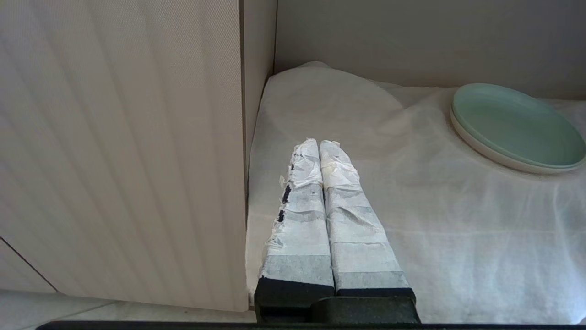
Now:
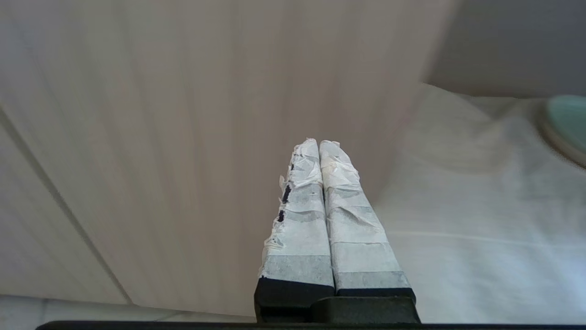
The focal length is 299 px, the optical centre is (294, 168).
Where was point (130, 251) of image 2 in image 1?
[32, 237]
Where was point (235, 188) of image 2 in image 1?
[101, 171]
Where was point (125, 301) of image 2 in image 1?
[53, 290]
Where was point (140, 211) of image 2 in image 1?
[22, 195]
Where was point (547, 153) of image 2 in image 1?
[448, 141]
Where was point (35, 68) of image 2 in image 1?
out of view
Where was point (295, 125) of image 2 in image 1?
[129, 105]
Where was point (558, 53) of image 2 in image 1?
[481, 42]
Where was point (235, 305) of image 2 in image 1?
[160, 295]
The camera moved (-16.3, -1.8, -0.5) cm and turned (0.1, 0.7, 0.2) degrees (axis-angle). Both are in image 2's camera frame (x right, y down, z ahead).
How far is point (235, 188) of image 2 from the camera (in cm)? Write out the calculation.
Match in image 1: (101, 171)
Lens distortion: small
Without the rotation = (101, 171) rotated by (-0.1, -0.7, -0.2) degrees = (96, 172)
Parallax in x = 96 − 235 = -139 px
Pixels from centre = 96 − 294 = -198 px
Depth = (focal length × move right − pixels from centre × move ahead) / parallax = (299 × (-16.3) − (-198) × (-0.5)) / (-139) = (-4873.7 − 99) / (-139) = -4972.7 / (-139) = 35.8 cm
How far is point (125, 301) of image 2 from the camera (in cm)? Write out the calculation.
Match in image 1: (53, 290)
Lens distortion: small
Without the rotation = (53, 290) rotated by (-0.1, -0.7, -0.2) degrees = (47, 293)
Parallax in x = 47 − 125 = -78 px
Pixels from centre = 47 − 294 = -247 px
Depth = (focal length × move right − pixels from centre × move ahead) / parallax = (299 × (-16.3) − (-247) × (-0.5)) / (-78) = (-4873.7 − 123.5) / (-78) = -4997.2 / (-78) = 64.1 cm
